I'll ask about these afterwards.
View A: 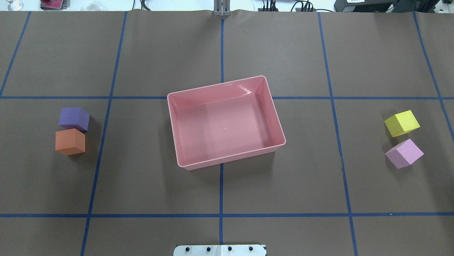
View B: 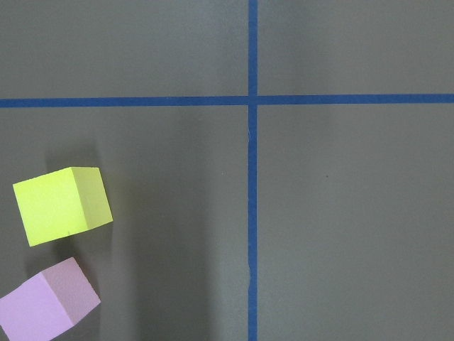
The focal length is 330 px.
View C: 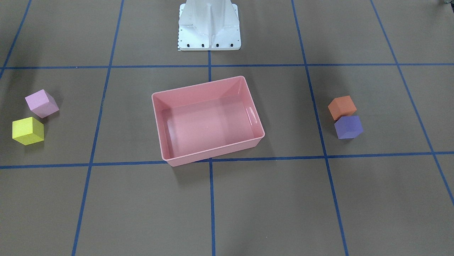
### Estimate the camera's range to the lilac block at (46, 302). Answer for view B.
Close to 30.9 centimetres.

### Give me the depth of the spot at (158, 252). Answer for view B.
Depth: 36.6 centimetres.

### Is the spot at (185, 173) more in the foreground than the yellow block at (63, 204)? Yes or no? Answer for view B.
no

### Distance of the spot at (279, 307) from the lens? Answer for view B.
Looks like 35.9 centimetres.

